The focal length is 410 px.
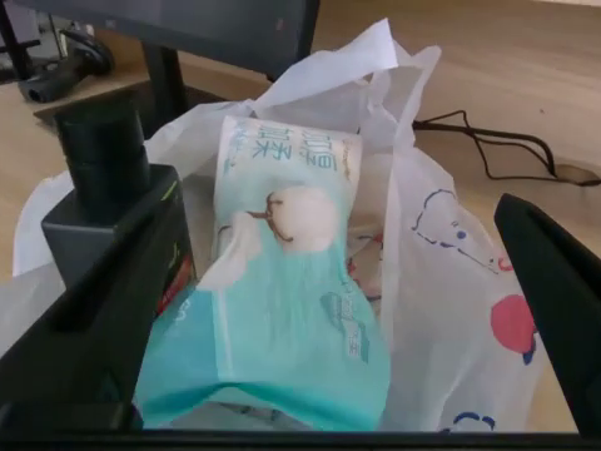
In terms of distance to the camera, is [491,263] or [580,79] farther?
[580,79]

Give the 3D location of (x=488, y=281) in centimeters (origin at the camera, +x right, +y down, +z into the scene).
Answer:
(7.7, 2.3, 16.6)

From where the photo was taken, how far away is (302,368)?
146 millimetres

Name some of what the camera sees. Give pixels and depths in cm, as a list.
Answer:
- tissue pack [288,288]: 16.3 cm
- bottle [107,163]: 14.7 cm

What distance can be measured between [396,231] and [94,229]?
135 millimetres

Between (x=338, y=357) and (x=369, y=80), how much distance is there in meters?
0.136

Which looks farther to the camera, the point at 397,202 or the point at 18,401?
the point at 397,202

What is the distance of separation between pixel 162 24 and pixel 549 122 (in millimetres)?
378

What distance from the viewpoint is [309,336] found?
153 millimetres

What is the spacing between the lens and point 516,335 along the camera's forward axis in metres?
0.157

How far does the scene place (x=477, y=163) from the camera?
396 millimetres

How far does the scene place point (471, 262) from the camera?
0.571ft

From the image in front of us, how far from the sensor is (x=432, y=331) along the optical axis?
0.533 ft

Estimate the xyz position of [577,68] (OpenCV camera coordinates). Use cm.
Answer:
(25.5, -14.4, 36.7)

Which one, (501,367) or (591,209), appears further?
(591,209)

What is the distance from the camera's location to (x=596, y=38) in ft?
1.141

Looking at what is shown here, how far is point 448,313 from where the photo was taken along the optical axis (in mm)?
162

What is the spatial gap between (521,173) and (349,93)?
25.3 centimetres
